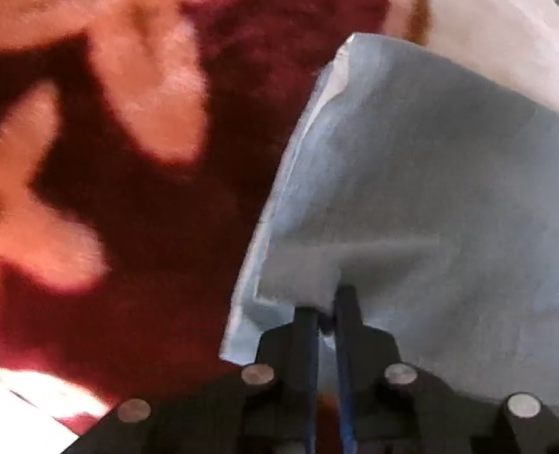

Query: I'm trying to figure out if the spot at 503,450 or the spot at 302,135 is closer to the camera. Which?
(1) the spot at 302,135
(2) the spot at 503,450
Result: 2
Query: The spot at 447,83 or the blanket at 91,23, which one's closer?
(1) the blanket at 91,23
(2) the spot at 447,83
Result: 1
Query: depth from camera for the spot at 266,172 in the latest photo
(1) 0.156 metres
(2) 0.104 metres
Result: 1
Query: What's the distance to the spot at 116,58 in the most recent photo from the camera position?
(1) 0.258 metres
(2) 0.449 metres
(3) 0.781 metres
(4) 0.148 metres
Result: 4
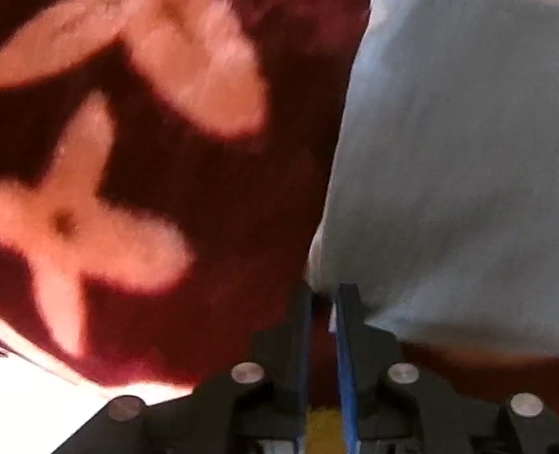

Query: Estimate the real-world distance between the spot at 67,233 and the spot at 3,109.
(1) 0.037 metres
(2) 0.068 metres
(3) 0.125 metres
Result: 2
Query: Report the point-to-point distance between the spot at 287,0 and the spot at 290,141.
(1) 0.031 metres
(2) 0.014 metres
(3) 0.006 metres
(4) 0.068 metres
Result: 4
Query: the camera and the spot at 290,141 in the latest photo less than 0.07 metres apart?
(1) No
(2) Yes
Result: 1
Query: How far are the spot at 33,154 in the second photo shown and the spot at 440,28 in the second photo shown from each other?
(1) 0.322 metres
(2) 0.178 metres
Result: 2
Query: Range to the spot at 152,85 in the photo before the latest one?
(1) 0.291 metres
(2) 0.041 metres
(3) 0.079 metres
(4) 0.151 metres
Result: 4
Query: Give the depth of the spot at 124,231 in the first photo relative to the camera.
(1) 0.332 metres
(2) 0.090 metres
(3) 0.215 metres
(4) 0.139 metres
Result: 4
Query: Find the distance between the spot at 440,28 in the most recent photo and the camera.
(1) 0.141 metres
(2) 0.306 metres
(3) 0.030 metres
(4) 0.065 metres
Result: 1
